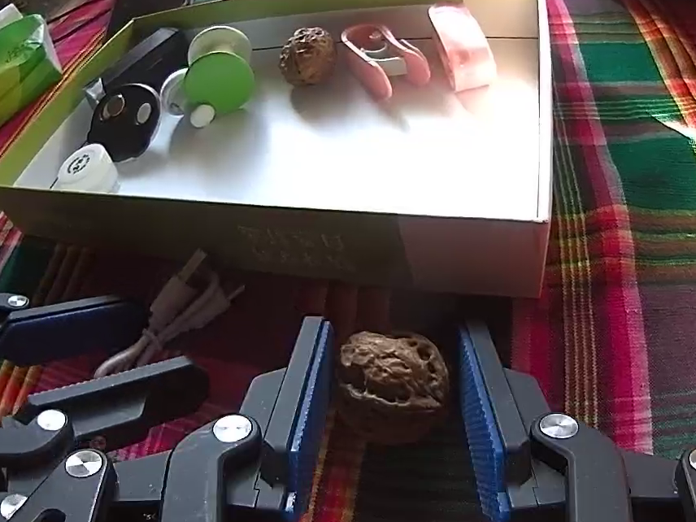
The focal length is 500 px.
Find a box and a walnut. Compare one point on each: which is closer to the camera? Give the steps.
Box: at (430, 187), depth ≈ 17.8 cm
Walnut: at (393, 381), depth ≈ 10.9 cm
Compare the depths: 10.9 < 17.8
Closer to the camera: walnut
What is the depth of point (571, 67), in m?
0.215
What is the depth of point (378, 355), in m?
0.113
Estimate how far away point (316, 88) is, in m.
0.233
